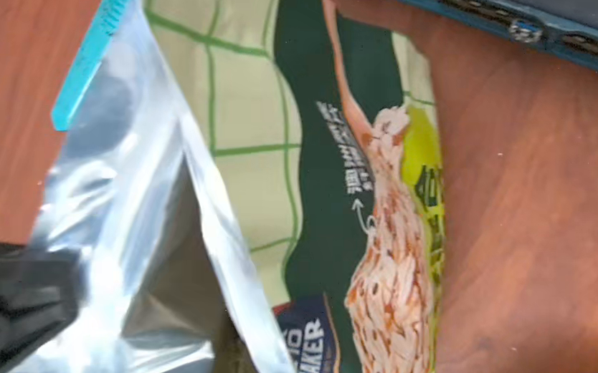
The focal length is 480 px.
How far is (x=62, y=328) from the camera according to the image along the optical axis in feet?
0.384

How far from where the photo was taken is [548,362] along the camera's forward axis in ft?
0.828

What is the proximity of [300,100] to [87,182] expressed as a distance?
0.057 meters

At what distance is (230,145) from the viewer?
10.8cm

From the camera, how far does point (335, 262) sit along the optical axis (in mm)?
136

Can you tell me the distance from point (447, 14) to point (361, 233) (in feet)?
0.545

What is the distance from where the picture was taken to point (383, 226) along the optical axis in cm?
16.4

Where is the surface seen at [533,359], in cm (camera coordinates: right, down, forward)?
(12.4, 8.4, 25.5)

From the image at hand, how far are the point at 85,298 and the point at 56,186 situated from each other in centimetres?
2.7

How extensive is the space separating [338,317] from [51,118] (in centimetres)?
32.5

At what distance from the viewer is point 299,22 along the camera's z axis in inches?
5.48

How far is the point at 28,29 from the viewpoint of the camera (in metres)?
0.398

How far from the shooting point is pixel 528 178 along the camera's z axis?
0.844ft

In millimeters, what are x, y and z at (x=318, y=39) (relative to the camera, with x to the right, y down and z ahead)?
(6, -43, 147)

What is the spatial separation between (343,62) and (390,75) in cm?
4.5

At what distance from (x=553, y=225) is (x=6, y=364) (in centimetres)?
24.4

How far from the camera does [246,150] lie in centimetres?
11.2

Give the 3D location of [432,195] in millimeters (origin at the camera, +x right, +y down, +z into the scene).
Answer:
(65, 3, 234)
